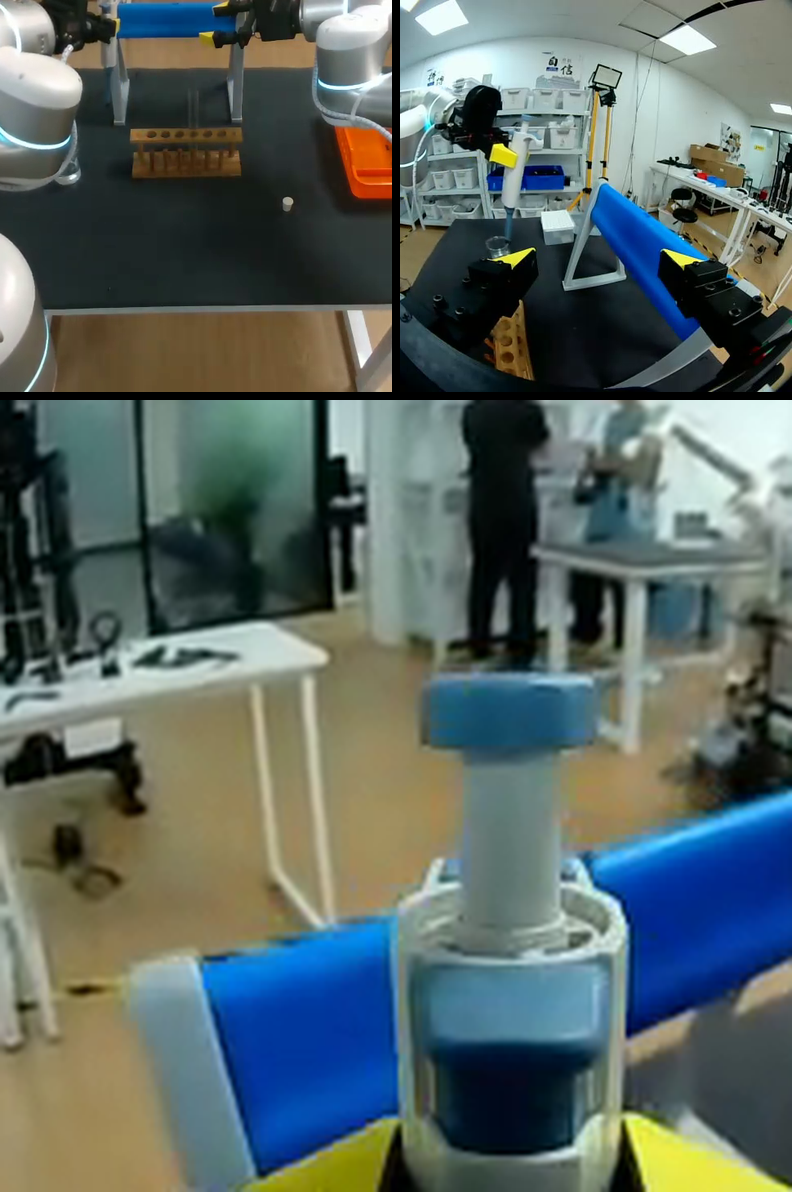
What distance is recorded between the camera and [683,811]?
8.992 ft

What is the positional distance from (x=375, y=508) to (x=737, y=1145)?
190.00 inches

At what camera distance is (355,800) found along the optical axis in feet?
9.722

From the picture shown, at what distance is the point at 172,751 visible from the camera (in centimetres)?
352.4

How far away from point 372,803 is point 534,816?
9.341 feet

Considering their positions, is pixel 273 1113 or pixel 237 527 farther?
pixel 237 527

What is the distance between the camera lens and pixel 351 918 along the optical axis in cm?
227.0

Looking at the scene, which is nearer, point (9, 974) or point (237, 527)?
point (9, 974)

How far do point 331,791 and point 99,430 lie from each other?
351.6 centimetres

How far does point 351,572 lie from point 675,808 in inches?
155.26

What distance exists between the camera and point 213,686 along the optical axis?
1671 mm

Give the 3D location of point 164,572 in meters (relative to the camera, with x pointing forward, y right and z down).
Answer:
(5.551, -1.584, -1.491)

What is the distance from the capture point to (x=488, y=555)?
13.767 feet

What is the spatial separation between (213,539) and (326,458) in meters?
0.975

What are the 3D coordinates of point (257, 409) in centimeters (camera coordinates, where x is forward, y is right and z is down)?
(542.6, -99.8, -261.2)

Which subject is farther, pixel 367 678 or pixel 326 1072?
pixel 367 678

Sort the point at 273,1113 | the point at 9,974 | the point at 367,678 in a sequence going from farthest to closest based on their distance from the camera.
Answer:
the point at 367,678, the point at 9,974, the point at 273,1113

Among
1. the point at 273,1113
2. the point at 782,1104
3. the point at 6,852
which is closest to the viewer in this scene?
the point at 273,1113

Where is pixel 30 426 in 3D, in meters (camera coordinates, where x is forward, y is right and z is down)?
(2.573, -1.282, -1.246)

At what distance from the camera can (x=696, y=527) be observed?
3458 millimetres

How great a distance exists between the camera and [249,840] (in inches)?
107.29

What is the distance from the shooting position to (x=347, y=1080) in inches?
9.90

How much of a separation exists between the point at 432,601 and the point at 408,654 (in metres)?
0.358
